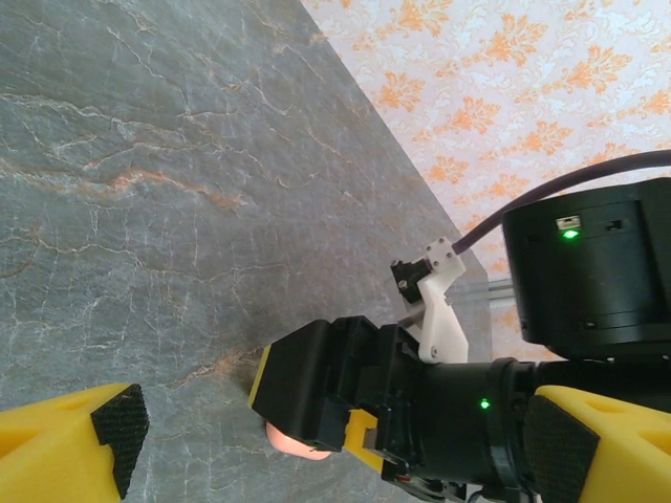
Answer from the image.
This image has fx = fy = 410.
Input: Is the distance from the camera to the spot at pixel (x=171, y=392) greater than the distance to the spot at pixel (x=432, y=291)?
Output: no
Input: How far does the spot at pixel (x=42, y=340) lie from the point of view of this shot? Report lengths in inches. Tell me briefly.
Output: About 6.5 in from the camera.
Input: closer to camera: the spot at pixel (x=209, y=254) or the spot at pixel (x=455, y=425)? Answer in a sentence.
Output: The spot at pixel (x=455, y=425) is the nearer one.
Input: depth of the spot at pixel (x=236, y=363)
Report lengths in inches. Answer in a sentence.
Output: I'd estimate 9.6 in.
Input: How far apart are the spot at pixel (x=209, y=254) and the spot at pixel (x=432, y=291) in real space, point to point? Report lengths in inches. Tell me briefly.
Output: Approximately 5.2 in.
